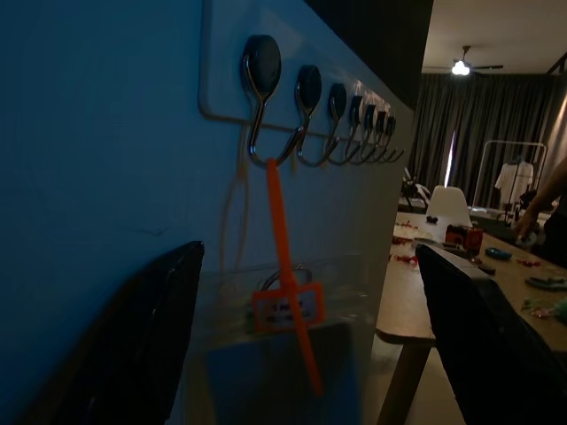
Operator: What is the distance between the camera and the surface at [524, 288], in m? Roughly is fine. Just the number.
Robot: 0.85
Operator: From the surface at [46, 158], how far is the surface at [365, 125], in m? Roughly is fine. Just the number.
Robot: 0.23
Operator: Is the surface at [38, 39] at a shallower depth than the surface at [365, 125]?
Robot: yes
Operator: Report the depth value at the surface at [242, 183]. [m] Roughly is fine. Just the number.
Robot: 0.13
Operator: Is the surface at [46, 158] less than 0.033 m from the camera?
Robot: no
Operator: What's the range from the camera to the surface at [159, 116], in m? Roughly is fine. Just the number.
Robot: 0.09
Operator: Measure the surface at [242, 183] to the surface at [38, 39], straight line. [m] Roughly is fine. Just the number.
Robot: 0.08
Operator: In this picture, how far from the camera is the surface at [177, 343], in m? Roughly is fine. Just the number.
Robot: 0.08
